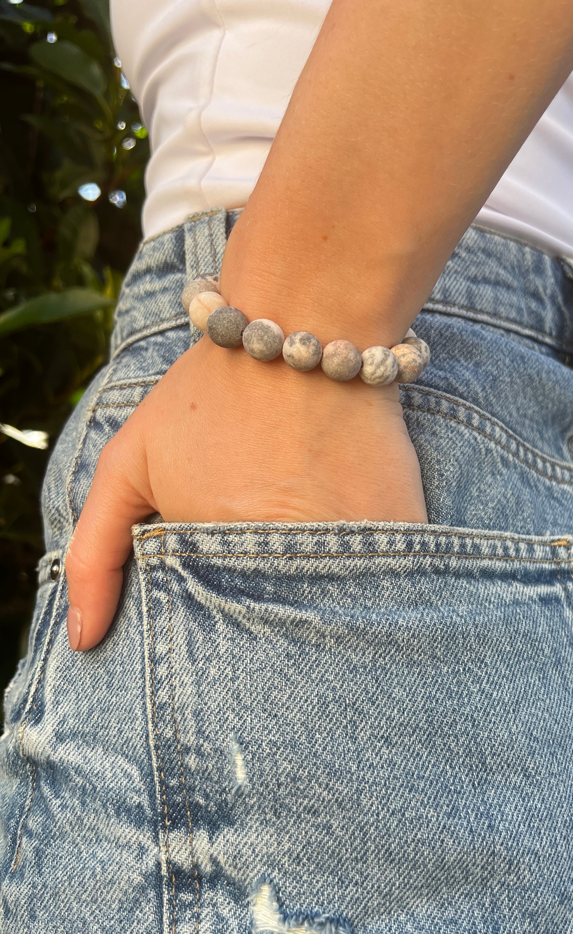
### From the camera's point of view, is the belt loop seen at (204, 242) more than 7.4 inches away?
Yes.

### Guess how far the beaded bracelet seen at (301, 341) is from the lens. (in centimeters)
22.9 centimeters.

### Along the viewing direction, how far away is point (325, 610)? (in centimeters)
22.9 centimeters.

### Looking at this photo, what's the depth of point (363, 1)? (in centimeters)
21.2 centimeters.

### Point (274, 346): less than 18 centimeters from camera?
No.

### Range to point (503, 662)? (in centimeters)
24.0 centimeters.

